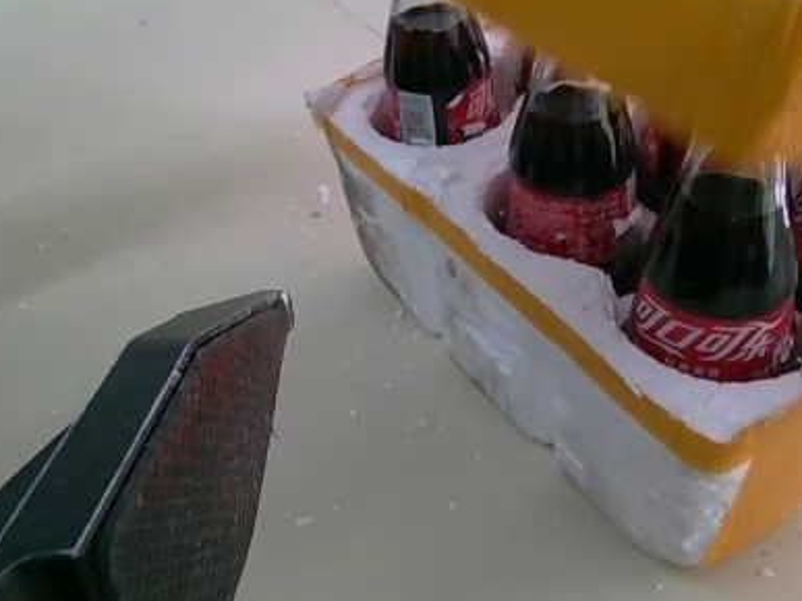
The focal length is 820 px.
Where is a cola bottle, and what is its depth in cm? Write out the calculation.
Position in the image: (711, 307)
Edges: (646, 252), (797, 279)
Size in the image = sqrt((797 - 646)**2 + (279 - 252)**2) = 153 px
True size ~ 4.5 cm
Distance from the camera = focal length * true size / size in the image = 820 * 4.5 / 153 = 24.1 cm
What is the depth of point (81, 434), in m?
0.067
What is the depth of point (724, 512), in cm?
26.5
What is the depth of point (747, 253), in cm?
23.5
